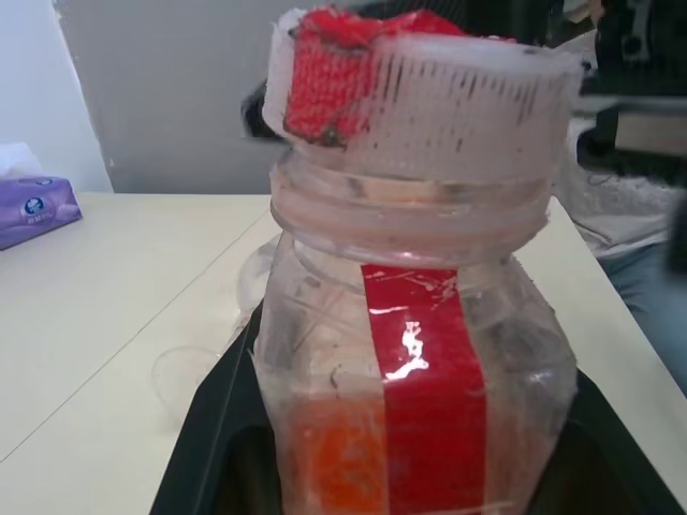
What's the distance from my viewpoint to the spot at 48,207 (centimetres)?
That's 56.0 cm.

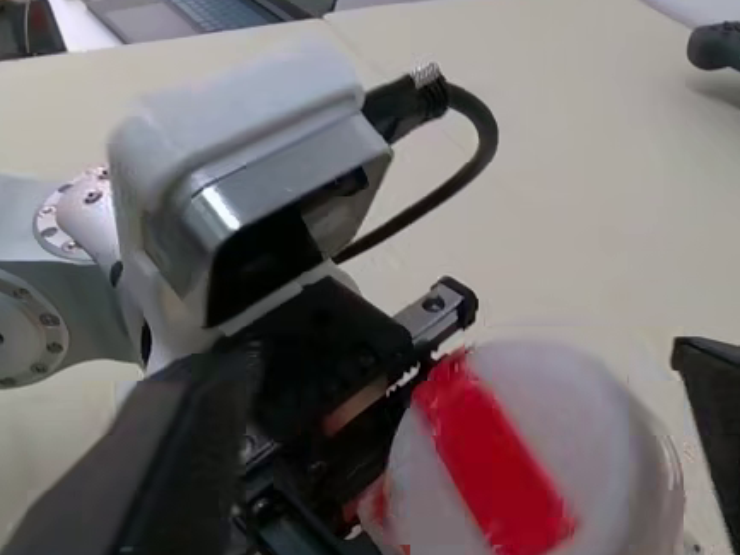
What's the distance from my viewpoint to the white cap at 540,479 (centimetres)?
That's 9.6 cm.

